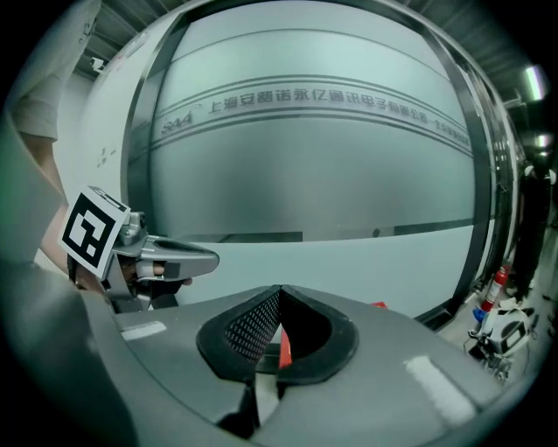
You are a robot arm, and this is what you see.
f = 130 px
Q: Looking at this photo, what's the depth of pixel (163, 168) in cm? Roughly is fine. Just the number.
A: 45
Q: Looking at this photo, what's the depth of pixel (401, 223) in cm? Roughly is fine. Just the number.
A: 43
Q: Looking at this photo, what's the depth of pixel (334, 203) in cm? Roughly is fine. Just the number.
A: 44
